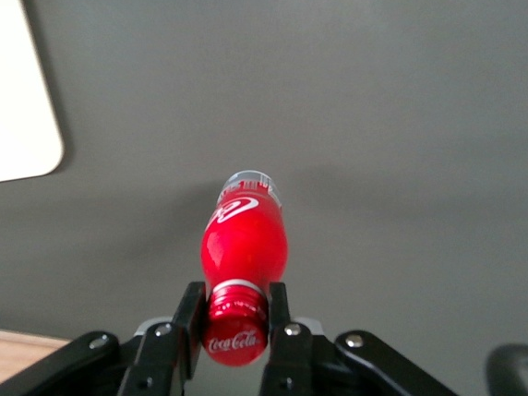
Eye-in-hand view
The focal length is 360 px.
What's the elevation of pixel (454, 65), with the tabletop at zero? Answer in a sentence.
Measured up from the tabletop, pixel (454, 65) is at 0.0 cm.

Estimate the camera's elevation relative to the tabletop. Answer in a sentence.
The camera is 42.3 cm above the tabletop.

